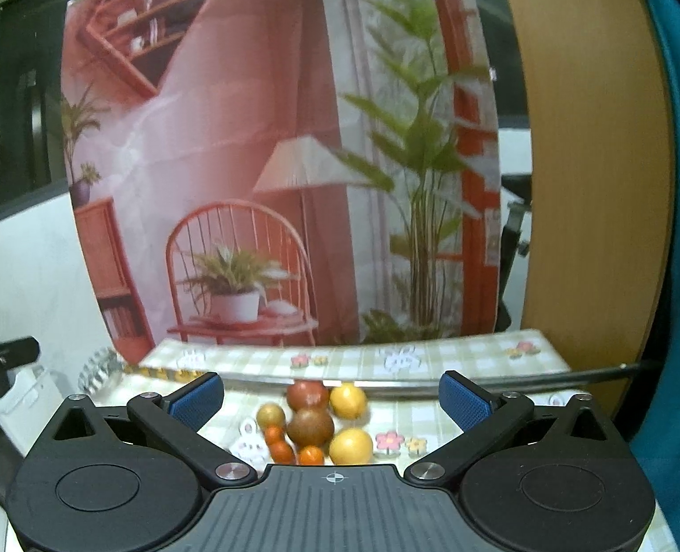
Input: Do you have the wooden panel in sight? Reply YES or NO.
Output: YES
Input: Compare the depth of the point at column 586, row 273 and the point at column 96, row 81; which is closer to the camera?
Output: point at column 586, row 273
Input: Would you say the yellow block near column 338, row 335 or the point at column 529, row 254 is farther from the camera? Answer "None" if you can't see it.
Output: None
Input: Give the pixel coordinates of the small yellow-green fruit. Answer "None" if you can't see it.
Output: column 271, row 415
Input: What's the range from the camera to the dark red tomato near column 307, row 395? Use centimeters. Just the number. Answer "None" if you can't see it.
Output: 49
Input: Give the depth of the point at column 469, row 437 relative to the camera. Use centimeters. Just the number.
Output: 7
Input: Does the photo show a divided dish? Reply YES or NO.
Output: NO
